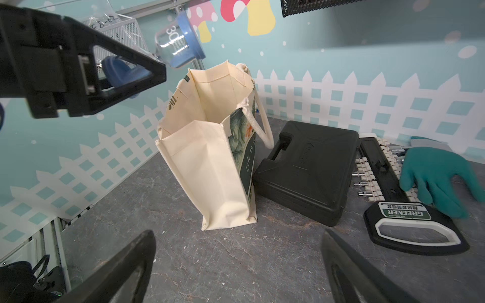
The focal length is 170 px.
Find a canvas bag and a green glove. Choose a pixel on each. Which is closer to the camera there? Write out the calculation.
Canvas bag: pixel (207, 168), depth: about 31.2 cm
Green glove: pixel (438, 173), depth: about 34.6 cm
Comparison: 31.2 < 34.6
Closer to the camera: canvas bag
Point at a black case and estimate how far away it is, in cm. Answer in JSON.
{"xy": [307, 170], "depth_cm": 37.7}
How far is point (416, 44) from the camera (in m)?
0.36
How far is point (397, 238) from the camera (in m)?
0.30
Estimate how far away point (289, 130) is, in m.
0.49
